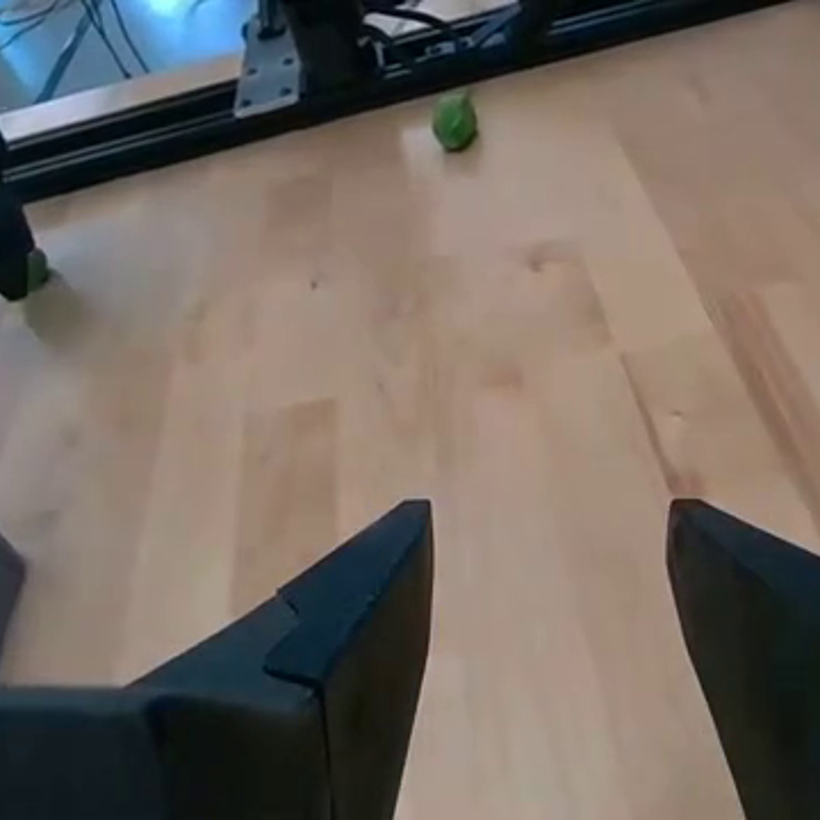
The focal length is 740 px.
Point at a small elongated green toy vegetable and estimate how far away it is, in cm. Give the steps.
Location: (452, 124)
Edge pixels: (455, 94), (455, 151)
Apparent span = 151 − 94 = 57 px
Actual span ≈ 3.6 cm
Distance from the camera = focal length × actual span / apparent span = 740 × 3.6 / 57 = 46.7 cm
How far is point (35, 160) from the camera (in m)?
0.586
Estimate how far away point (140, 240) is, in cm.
49.9
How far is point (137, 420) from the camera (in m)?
0.388
